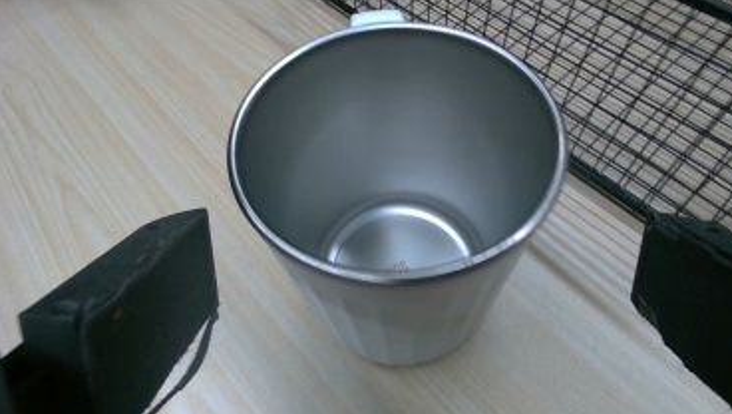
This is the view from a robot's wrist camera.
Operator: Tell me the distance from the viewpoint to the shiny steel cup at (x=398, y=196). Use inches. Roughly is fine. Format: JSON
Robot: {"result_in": 8}
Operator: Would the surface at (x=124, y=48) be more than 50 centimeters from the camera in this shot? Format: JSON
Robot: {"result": false}
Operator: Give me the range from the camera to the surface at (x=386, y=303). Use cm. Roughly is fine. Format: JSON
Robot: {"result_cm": 11}
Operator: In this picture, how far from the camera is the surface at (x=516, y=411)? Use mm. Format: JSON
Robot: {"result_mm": 163}
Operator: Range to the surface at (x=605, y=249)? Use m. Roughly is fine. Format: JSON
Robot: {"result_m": 0.19}
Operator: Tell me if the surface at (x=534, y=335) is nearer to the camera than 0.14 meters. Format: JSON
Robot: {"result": false}
